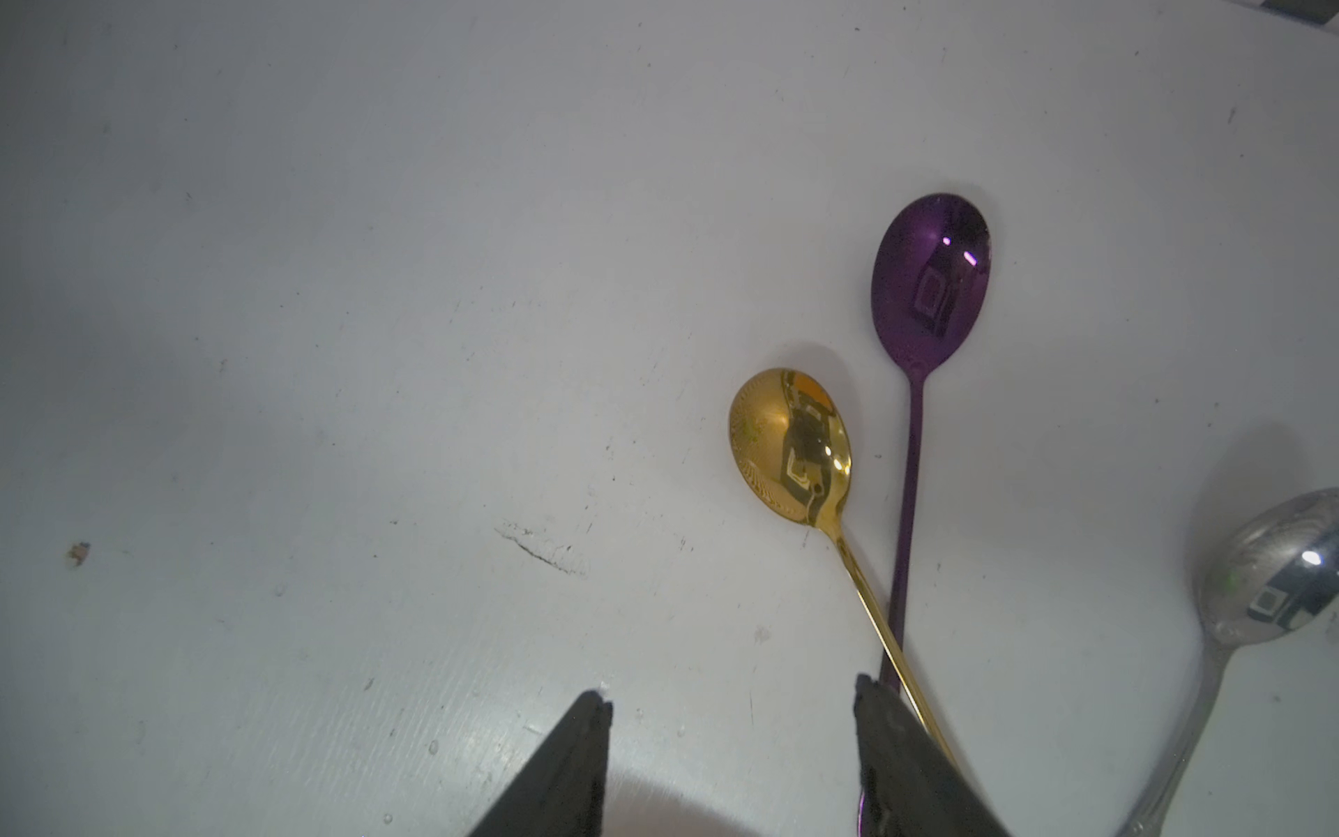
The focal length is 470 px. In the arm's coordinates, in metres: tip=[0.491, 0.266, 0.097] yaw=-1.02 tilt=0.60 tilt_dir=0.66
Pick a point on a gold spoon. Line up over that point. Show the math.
Gold spoon: pixel (788, 431)
Going straight down, the gripper lands at: (722, 610)
Gap right in the picture ≈ 0.024 m
Gap up in the picture ≈ 0.062 m
Picture right, in the arm's axes = (cos(yaw), sin(yaw)) = (cos(-1.02), sin(-1.02)) = (0.523, -0.852)
Picture up, in the arm's axes = (-sin(yaw), cos(yaw)) = (0.852, 0.523)
Move = gap right · picture right + gap up · picture up = 0.024 · (0.523, -0.852) + 0.062 · (0.852, 0.523) = (0.065, 0.012) m
Goal = tip + move = (0.491, 0.266) + (0.065, 0.012) = (0.556, 0.278) m
Distance to move = √(0.065² + 0.012²) = 0.066 m
Lined up before moving (within 0.02 m)? 0.066 ≥ 0.02, so no
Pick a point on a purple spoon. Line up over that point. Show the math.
Purple spoon: pixel (932, 266)
Going straight down, the gripper lands at: (722, 610)
Gap right in the picture ≈ 0.076 m
Gap up in the picture ≈ 0.118 m
Picture right, in the arm's axes = (cos(yaw), sin(yaw)) = (cos(-1.02), sin(-1.02)) = (0.523, -0.852)
Picture up, in the arm's axes = (-sin(yaw), cos(yaw)) = (0.852, 0.523)
Move = gap right · picture right + gap up · picture up = 0.076 · (0.523, -0.852) + 0.118 · (0.852, 0.523) = (0.140, -0.003) m
Goal = tip + move = (0.491, 0.266) + (0.140, -0.003) = (0.631, 0.263) m
Distance to move = √(0.140² + (-0.003)²) = 0.140 m
Lined up before moving (within 0.02 m)? 0.140 ≥ 0.02, so no
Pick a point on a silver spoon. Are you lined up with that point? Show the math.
Silver spoon: pixel (1238, 614)
Going straight down, the gripper lands at: (722, 610)
Gap right in the picture ≈ 0.176 m
Gap up in the picture ≈ 0.003 m
Picture right, in the arm's axes = (cos(yaw), sin(yaw)) = (cos(-1.02), sin(-1.02)) = (0.523, -0.852)
Picture up, in the arm's axes = (-sin(yaw), cos(yaw)) = (0.852, 0.523)
Move = gap right · picture right + gap up · picture up = 0.176 · (0.523, -0.852) + 0.003 · (0.852, 0.523) = (0.095, -0.148) m
Goal = tip + move = (0.491, 0.266) + (0.095, -0.148) = (0.586, 0.118) m
Distance to move = √(0.095² + (-0.148)²) = 0.176 m
Lined up (within 0.02 m)? 0.176 ≥ 0.02, so no
